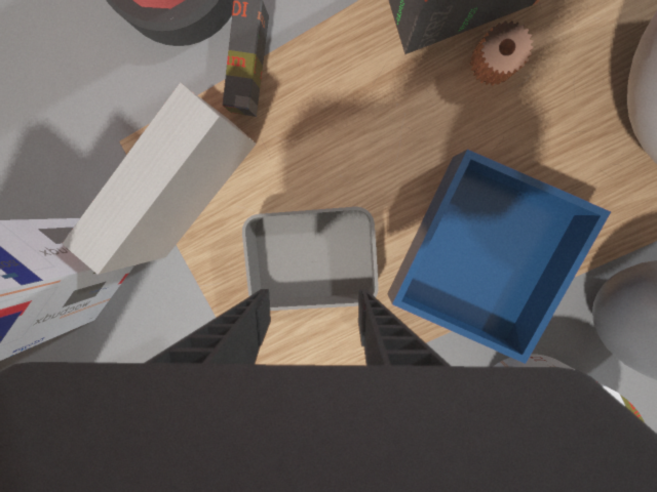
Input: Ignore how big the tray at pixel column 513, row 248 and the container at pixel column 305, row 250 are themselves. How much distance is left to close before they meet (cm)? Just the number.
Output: 1.1
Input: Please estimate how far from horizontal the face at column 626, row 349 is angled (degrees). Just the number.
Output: 77
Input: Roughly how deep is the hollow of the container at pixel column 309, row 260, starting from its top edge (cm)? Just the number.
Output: 2.1
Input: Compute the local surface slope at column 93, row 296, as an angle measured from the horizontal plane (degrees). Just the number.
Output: 90
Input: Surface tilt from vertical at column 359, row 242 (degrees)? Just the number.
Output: 90
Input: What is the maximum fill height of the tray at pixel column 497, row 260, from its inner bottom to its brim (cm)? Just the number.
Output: 2.1
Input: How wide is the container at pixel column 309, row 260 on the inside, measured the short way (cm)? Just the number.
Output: 5.8
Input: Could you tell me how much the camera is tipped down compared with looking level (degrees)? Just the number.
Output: 82
